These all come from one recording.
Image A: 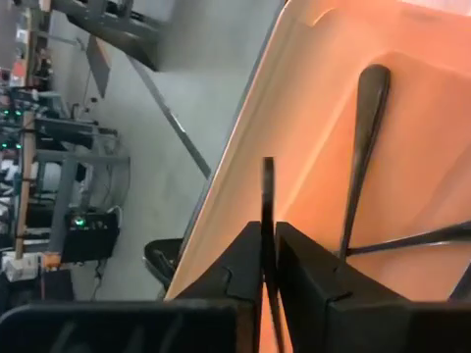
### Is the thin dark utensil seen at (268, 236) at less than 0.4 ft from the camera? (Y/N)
Y.

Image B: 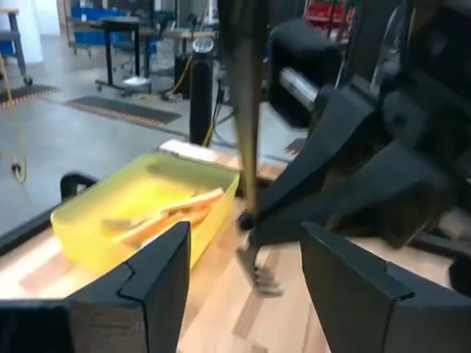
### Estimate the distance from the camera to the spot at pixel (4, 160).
7.9 ft.

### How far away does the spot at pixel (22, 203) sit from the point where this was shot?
6.4 ft.

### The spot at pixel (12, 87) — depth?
13.6 ft.

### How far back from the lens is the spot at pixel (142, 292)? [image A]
9.3 ft.

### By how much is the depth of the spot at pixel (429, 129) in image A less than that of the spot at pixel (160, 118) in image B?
11.5 ft.

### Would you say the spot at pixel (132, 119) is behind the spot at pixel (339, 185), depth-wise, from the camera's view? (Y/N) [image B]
Y.

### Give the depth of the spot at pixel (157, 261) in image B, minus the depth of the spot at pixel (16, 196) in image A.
-9.0 ft.

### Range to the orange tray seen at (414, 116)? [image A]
0.5 ft.

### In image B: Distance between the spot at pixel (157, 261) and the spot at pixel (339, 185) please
0.3 ft.

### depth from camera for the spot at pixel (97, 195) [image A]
11.5 ft.

